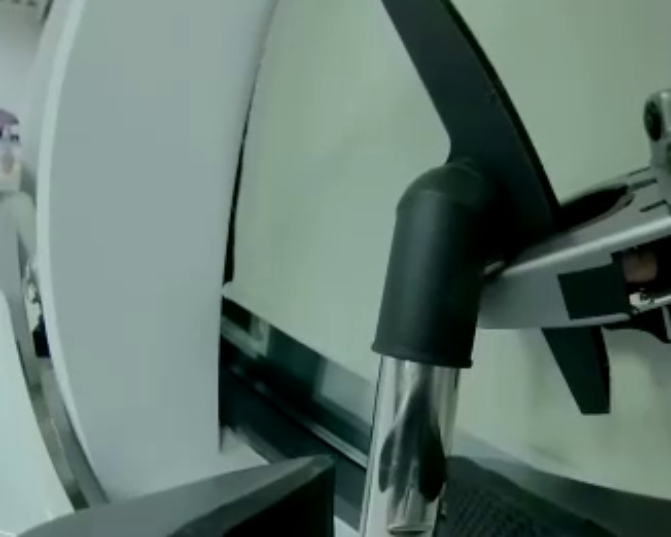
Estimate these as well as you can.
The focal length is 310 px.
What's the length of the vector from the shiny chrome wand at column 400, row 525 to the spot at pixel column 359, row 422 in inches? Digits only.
21.1
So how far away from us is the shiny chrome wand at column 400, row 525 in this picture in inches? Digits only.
3.7
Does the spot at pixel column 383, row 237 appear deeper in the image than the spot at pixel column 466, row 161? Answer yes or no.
Yes.
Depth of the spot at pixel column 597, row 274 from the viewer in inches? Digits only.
3.1
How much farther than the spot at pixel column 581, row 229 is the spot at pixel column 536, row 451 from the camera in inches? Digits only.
2.9
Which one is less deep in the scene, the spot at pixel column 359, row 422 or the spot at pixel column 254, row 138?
spot at pixel column 254, row 138
